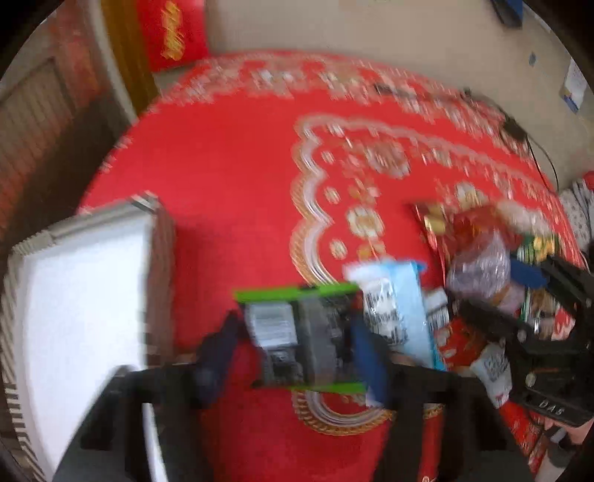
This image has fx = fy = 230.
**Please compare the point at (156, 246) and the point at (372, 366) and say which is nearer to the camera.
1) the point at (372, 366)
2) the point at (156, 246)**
1) the point at (372, 366)

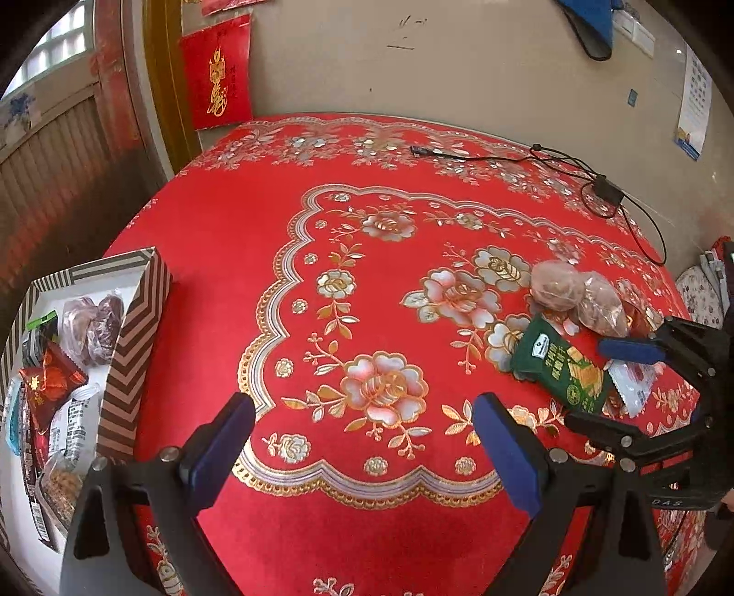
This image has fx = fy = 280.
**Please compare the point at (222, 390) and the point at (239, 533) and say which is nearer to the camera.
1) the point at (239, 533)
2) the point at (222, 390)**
1) the point at (239, 533)

